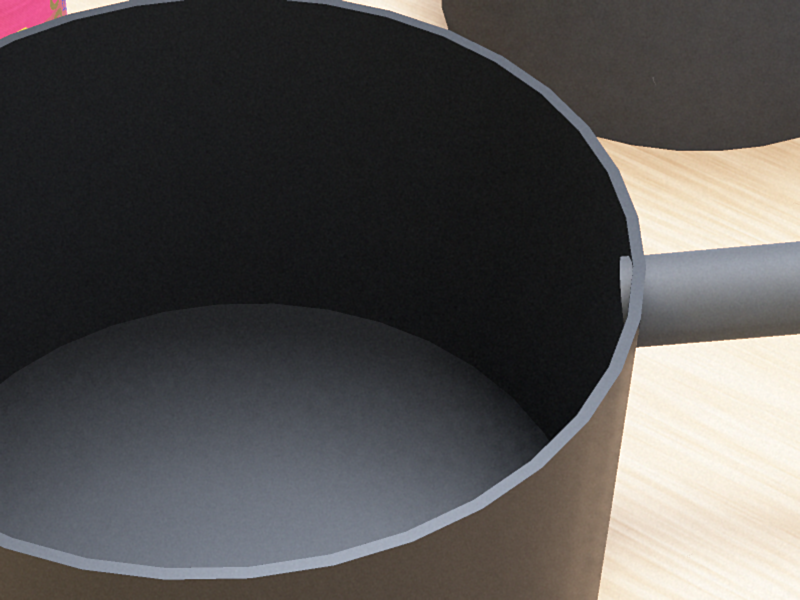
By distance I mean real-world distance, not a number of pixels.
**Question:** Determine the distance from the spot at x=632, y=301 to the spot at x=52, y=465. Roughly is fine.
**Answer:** 19 cm

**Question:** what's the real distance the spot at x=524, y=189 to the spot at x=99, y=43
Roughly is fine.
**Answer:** 12 cm

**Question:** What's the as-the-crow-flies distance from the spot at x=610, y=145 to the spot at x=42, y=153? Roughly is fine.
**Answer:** 21 cm

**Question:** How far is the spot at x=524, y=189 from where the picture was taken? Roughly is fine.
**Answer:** 61 cm

